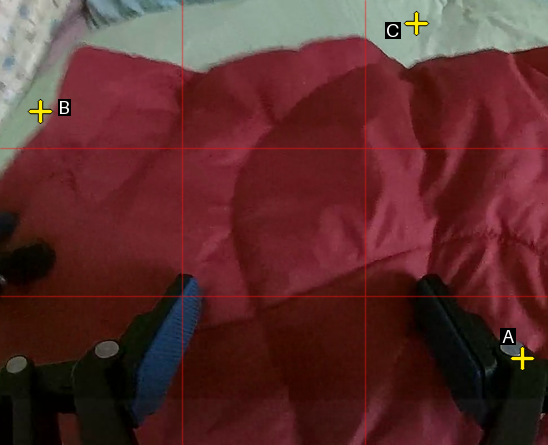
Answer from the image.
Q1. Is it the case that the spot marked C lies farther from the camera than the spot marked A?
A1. yes

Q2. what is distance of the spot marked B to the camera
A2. roughly 46.8 centimeters

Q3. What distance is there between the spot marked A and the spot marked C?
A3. roughly 41.4 centimeters

